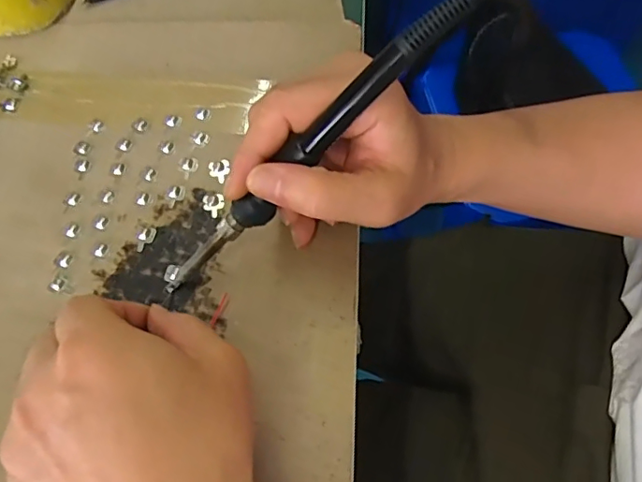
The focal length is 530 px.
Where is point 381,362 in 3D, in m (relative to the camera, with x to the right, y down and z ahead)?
(0.065, 0.131, 0.576)

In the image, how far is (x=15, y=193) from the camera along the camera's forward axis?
329 mm

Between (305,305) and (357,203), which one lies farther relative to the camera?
(305,305)

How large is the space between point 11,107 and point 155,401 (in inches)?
10.50

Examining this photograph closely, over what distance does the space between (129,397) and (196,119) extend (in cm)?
20.7

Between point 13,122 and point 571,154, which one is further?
point 13,122

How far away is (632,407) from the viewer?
337mm

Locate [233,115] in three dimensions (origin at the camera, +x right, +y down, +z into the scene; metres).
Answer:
(-0.058, -0.083, 0.350)

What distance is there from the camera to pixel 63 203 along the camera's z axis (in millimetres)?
326

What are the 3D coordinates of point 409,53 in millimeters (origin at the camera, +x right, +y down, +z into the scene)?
(37, -78, 218)

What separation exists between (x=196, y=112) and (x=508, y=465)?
336 millimetres

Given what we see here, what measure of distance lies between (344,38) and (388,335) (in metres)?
0.323

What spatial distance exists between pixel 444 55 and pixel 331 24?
0.394 m

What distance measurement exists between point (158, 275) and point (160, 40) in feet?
0.589

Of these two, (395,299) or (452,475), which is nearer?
(452,475)

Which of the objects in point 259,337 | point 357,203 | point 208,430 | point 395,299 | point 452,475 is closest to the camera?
point 208,430

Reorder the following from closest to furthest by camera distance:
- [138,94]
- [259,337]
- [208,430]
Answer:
[208,430]
[259,337]
[138,94]

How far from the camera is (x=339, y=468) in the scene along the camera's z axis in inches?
10.25

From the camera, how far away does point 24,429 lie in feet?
0.634

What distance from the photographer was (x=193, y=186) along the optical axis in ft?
1.076

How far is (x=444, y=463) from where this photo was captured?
1.394 ft

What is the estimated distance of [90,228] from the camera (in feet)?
1.043

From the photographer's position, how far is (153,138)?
0.343 m
